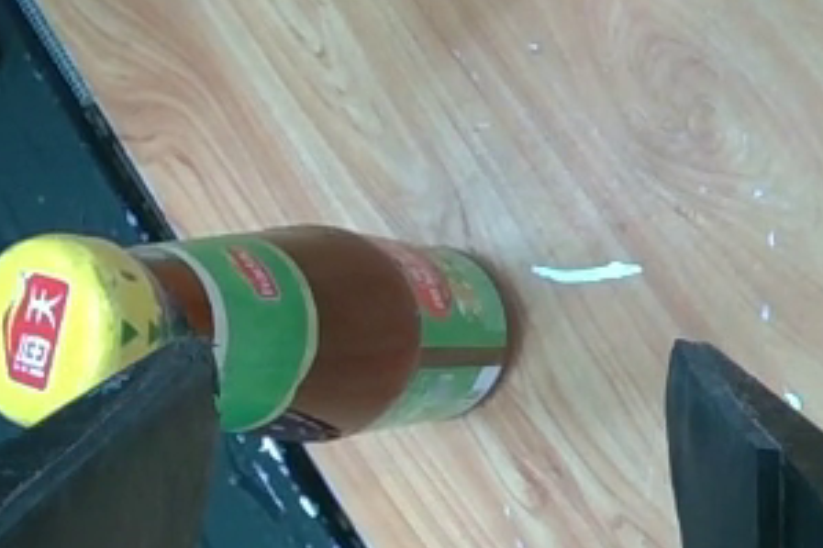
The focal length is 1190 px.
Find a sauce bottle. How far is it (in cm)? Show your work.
Location: (353, 326)
Edge pixels: (239, 238), (239, 430)
Size in the image = 430 - 238 = 192 px
Real size ≈ 3.9 cm
Distance = focal length * real size / size in the image = 1190 * 3.9 / 192 = 24.2 cm
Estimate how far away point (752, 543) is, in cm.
10.0
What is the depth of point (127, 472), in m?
0.112
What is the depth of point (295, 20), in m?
0.405
